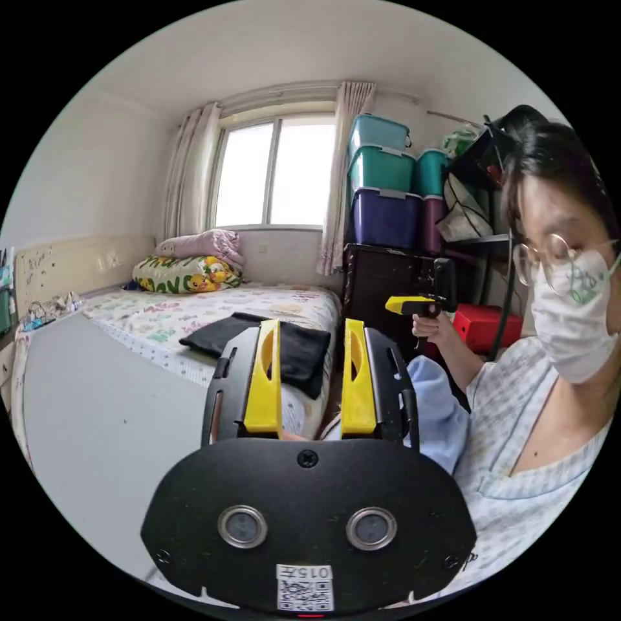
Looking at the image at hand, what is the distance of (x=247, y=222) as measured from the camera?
2.395 metres

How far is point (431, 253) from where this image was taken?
3.888 ft

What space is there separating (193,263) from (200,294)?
0.333m

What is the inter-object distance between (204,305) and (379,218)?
58.21 inches

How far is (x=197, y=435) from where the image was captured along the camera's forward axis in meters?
0.252

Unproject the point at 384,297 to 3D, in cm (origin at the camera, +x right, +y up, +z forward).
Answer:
(57.4, 14.8, 137.4)

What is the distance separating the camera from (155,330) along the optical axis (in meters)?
0.688

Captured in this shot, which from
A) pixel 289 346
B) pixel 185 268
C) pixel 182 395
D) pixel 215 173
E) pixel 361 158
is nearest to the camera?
pixel 182 395

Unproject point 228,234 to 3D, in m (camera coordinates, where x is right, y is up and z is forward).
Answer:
(-1.020, 0.982, 1.927)

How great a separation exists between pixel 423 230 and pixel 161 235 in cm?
359.9

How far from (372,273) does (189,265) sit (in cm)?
172.2

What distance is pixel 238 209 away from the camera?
7.706 feet

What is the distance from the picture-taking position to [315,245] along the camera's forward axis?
6.968 ft

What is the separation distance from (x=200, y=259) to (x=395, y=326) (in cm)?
195.0

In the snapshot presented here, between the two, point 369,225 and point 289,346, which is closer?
point 289,346

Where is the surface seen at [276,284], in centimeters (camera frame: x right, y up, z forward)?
(-45.2, 39.8, 223.9)

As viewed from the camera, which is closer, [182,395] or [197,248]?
[182,395]

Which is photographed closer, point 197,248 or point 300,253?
point 197,248

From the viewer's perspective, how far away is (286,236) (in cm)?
215.7

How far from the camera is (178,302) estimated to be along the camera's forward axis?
1194 millimetres

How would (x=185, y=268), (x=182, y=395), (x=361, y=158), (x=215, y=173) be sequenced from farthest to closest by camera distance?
(x=215, y=173), (x=185, y=268), (x=361, y=158), (x=182, y=395)

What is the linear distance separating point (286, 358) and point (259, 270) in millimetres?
1971

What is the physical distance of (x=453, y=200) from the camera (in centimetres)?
84.2
